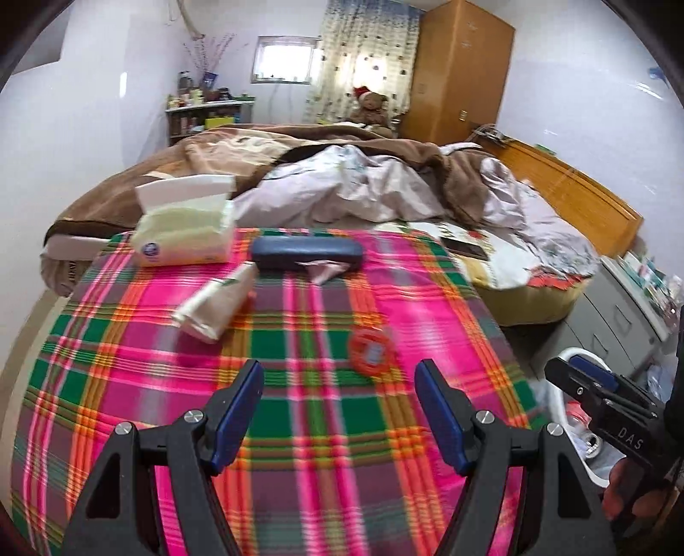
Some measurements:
Q1. How much further from the lens than the crumpled paper carton @ (214, 306) is the tissue pack @ (184, 233) in cm? Leave out the unit.
A1. 6.4

Q2. Range to the round red wrapper @ (370, 354) in cm? Leave out the unit.
A2. 22.1

Q3. Is the separation between the dark blue case @ (307, 253) and the camera under 20 cm? Reply YES or NO.
A3. NO.

Q4. What's the distance between the dark blue case @ (307, 253) and the plaid tabletop @ (299, 471) in cm? Leave out the unit.
A4. 23.5

Q5. Give the depth of the plaid tabletop @ (299, 471) relative to the camera. (Unit: cm) Leave out the unit.
A5. 15.8

Q6. distance camera the spot at pixel (228, 166)
(Unit: cm) Leave out the unit.
A6. 71.2

Q7. What distance separates the round red wrapper @ (370, 354) from the crumpled paper carton @ (214, 306) in cm? Leave out the unit.
A7. 14.1

